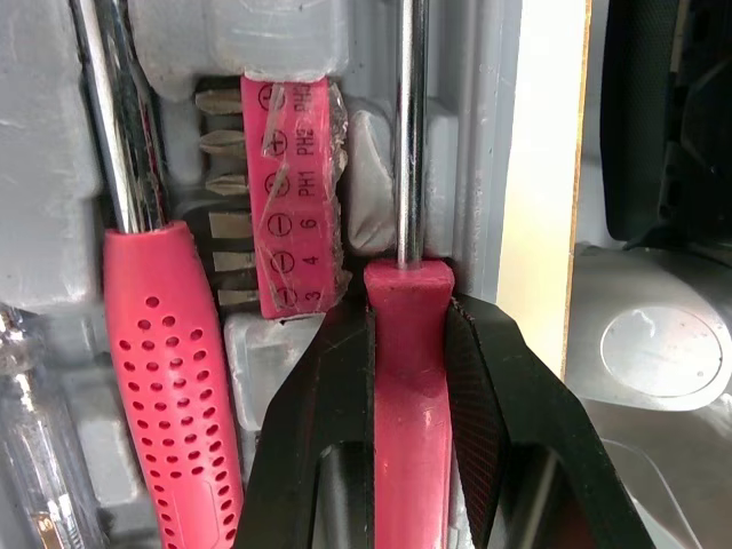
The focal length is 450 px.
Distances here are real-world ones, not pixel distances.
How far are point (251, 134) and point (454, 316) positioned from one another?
0.05 m

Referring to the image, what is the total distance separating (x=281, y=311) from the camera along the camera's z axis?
0.309ft

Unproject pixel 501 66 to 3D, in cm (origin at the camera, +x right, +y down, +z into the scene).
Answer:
(2.5, -4.0, 8.6)

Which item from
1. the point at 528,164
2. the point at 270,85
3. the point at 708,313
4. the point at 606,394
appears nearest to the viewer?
the point at 270,85

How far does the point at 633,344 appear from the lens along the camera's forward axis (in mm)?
242

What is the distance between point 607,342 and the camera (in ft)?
0.82

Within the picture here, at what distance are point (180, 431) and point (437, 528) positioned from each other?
6.7 cm

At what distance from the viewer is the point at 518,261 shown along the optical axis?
0.12 m

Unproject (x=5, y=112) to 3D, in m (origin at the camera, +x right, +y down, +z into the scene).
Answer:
(-0.060, -0.026, 0.073)

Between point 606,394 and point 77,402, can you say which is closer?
point 77,402

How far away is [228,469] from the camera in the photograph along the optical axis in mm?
106

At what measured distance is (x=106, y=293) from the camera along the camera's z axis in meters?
0.09

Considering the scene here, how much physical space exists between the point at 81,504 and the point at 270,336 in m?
0.06

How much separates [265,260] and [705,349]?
236 millimetres

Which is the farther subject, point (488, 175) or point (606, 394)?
point (606, 394)

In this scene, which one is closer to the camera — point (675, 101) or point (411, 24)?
point (411, 24)

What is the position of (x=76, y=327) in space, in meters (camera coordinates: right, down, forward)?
(-0.060, 0.011, 0.091)

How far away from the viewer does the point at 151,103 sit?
3.17 inches

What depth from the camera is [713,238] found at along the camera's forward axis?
22.5 centimetres

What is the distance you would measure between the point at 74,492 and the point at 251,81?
0.10 m

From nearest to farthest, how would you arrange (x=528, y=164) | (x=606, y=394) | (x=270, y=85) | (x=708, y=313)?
(x=270, y=85) → (x=528, y=164) → (x=708, y=313) → (x=606, y=394)

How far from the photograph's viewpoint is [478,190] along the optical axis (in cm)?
9.4

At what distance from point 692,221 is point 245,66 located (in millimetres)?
244
